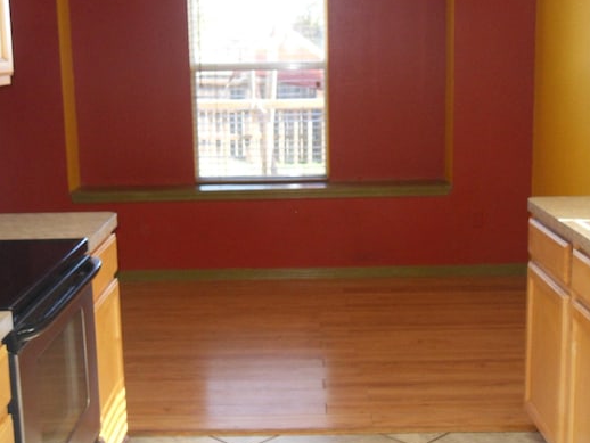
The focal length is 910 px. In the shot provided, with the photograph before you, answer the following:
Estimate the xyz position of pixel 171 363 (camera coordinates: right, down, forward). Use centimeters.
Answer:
(-58, 67, 426)

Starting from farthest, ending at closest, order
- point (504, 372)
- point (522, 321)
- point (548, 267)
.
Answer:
point (522, 321) → point (504, 372) → point (548, 267)

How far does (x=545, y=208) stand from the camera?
308 cm

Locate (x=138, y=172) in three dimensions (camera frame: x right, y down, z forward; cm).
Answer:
(-101, -32, 590)

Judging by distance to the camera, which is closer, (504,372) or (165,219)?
(504,372)

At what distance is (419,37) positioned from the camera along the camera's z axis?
5728mm

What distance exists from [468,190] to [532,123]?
565mm

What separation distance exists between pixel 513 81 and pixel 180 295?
2.41m

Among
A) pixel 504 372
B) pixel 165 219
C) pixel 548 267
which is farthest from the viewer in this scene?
pixel 165 219

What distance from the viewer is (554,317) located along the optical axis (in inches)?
117

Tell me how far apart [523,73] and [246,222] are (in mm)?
1938

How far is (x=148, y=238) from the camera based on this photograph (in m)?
5.78

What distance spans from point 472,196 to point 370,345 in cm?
162

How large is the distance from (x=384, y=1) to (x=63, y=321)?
386 centimetres

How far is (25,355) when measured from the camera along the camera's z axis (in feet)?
6.79

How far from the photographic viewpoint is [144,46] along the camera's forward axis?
18.8ft

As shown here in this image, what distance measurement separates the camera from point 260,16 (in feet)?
19.0

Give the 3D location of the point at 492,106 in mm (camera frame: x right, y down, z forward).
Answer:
(1213, -706, 5612)

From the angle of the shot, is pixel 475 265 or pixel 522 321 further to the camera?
pixel 475 265

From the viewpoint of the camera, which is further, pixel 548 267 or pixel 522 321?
pixel 522 321

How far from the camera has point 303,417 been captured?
360 centimetres

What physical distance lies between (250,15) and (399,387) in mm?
2862

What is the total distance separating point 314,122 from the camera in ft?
19.3
